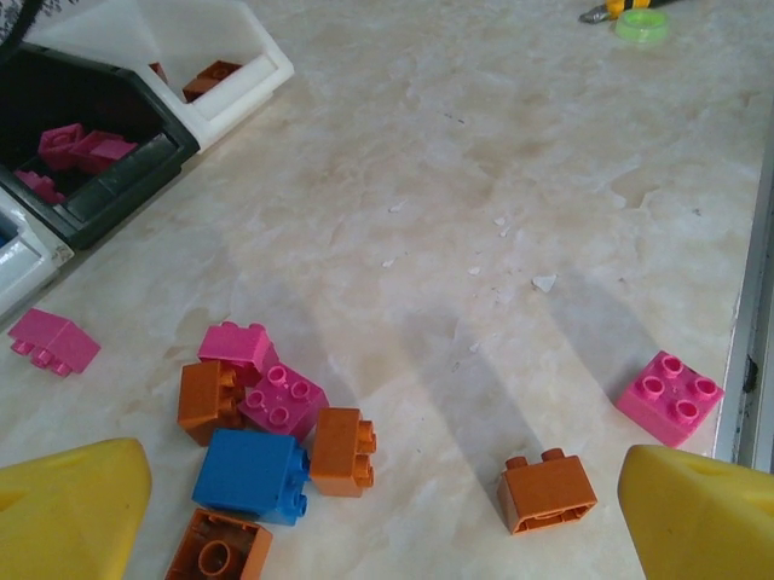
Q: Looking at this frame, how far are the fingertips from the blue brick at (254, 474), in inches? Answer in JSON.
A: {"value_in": 5.1}
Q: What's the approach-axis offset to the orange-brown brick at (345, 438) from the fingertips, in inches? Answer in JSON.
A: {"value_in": 3.6}
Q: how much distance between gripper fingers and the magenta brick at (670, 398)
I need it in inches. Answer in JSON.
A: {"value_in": 7.2}
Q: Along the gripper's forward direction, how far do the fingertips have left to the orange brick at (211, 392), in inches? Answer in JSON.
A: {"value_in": 4.5}
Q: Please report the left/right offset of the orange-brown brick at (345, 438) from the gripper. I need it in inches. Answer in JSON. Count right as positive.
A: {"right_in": -0.6}
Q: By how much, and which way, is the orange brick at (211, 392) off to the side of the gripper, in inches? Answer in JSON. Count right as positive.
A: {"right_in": -3.3}
